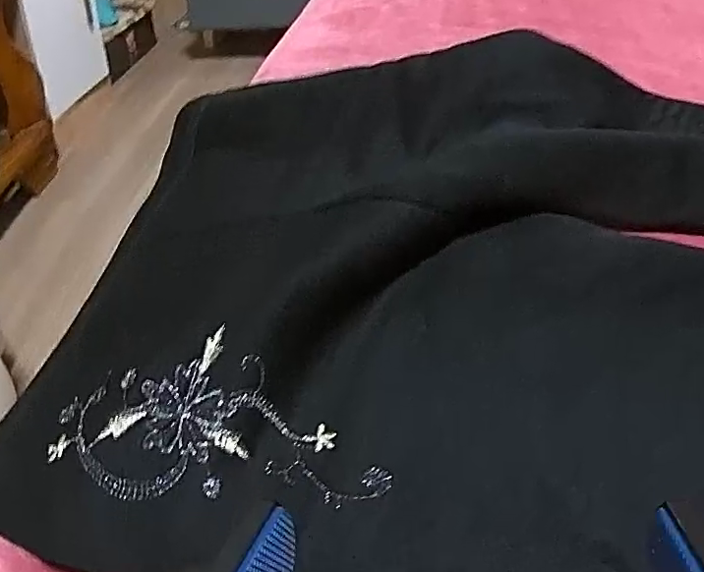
By my estimate, pixel [627, 307] is 0.283 m from the camera.
The distance between the lens and pixel [400, 503] is 0.222 m.
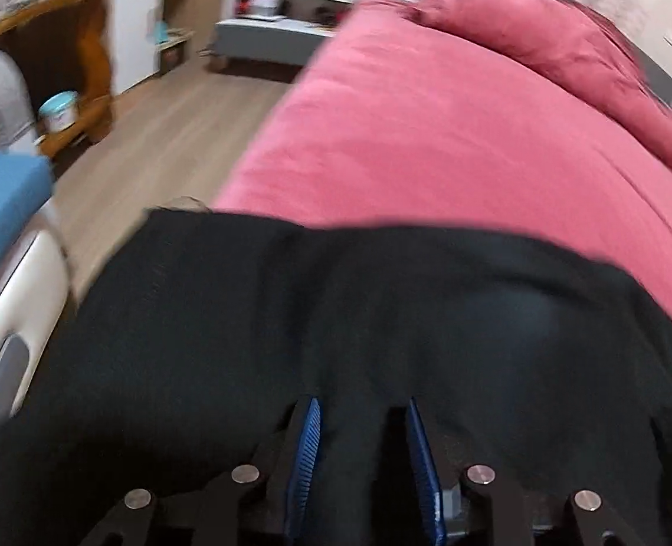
By my estimate, pixel [396, 344] is 0.139 m from the camera.
The distance between the lens and pixel [186, 49] is 1.520 m.
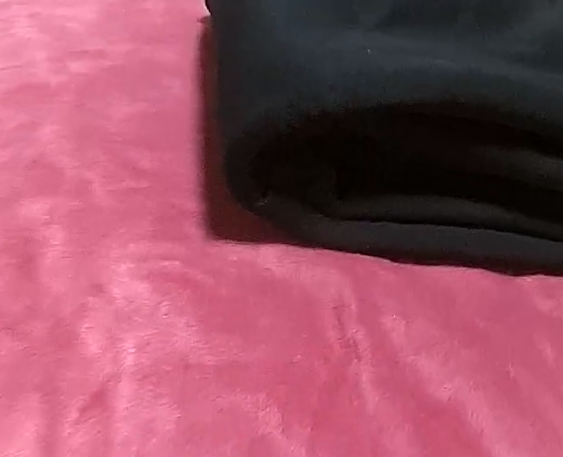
By my estimate, pixel [435, 183] is 0.194 m from the camera.
The distance between the lens and pixel [527, 350] is 0.185 m.
